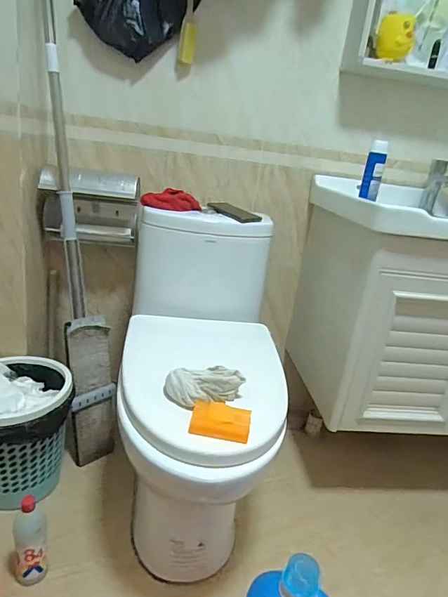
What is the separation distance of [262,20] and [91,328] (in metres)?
0.876

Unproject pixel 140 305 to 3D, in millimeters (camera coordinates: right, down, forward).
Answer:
(-222, 18, 1114)

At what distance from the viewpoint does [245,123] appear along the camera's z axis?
3.715 ft

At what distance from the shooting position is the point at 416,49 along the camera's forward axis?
1079 millimetres

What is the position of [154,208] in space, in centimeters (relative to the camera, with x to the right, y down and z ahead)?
(-17.5, -22.4, 104.4)

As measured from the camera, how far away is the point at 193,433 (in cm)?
70.1

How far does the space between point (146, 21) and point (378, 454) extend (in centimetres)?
132.8

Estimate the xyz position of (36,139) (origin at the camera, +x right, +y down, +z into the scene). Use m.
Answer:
(-0.459, -0.388, 1.018)

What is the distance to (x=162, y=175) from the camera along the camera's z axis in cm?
116.1

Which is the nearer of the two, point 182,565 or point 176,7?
point 182,565

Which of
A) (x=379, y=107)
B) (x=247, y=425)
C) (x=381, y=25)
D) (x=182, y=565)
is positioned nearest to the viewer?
(x=247, y=425)

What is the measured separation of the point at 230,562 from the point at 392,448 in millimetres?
598

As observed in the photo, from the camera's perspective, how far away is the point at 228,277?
111.9cm

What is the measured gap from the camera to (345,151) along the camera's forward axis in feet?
3.939

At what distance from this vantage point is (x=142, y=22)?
100.5 centimetres

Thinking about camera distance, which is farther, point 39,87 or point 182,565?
point 39,87

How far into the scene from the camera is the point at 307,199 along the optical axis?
1220mm

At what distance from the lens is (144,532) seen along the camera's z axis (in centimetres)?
93.1

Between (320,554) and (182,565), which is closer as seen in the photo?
(182,565)

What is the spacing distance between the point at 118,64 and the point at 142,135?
173mm

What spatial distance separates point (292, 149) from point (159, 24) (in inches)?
18.01

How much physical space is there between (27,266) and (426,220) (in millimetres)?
915

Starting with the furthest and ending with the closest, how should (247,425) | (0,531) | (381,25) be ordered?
(381,25) > (0,531) > (247,425)
